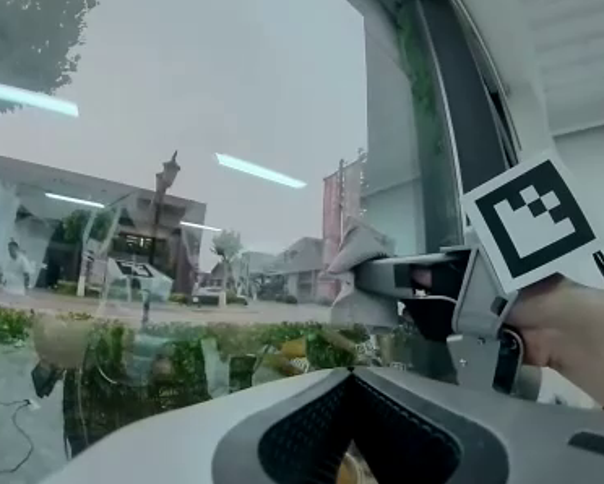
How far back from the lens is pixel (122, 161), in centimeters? 36.5 centimeters or so.
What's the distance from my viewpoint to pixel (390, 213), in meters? Estimated at 0.615 meters.
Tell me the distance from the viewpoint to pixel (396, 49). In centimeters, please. About 74.1 centimeters.
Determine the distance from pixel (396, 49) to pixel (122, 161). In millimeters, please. About 946 millimeters apart.
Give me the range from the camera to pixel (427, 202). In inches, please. 21.9 inches.
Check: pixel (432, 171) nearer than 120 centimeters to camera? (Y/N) Y
